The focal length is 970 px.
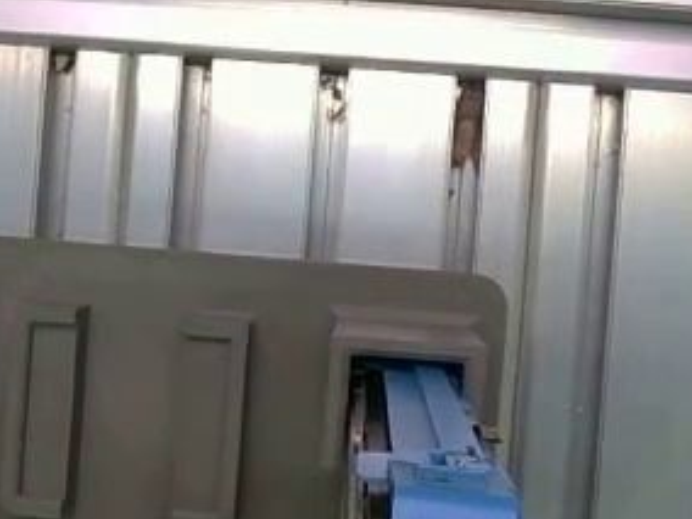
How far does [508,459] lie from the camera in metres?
0.283

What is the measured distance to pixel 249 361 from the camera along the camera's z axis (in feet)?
0.896

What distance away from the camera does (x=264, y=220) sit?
0.927ft

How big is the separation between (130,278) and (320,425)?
6.7 centimetres

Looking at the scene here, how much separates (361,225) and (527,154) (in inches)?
2.07

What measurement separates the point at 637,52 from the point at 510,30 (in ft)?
0.122

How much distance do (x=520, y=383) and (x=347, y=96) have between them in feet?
0.321

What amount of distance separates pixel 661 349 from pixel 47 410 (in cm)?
17.5

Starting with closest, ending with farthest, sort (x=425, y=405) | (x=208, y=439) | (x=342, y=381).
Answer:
(x=425, y=405) < (x=342, y=381) < (x=208, y=439)

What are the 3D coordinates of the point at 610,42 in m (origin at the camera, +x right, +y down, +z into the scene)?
(0.077, -0.063, 0.276)

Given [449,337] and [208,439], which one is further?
[208,439]

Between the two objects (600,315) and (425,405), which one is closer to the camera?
(425,405)

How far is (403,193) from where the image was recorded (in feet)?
0.922

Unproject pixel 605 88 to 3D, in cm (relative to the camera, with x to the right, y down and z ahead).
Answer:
(7.6, -5.0, 27.9)

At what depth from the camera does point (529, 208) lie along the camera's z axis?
11.08 inches

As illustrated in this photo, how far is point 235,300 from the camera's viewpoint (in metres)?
0.274

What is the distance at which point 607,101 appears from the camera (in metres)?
0.280

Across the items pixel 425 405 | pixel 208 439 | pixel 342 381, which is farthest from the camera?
pixel 208 439

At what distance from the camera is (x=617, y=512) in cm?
28.3

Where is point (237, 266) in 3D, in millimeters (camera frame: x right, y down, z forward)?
(-30, 2, 274)

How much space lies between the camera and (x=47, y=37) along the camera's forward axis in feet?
0.924

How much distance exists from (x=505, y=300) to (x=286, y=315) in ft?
0.204
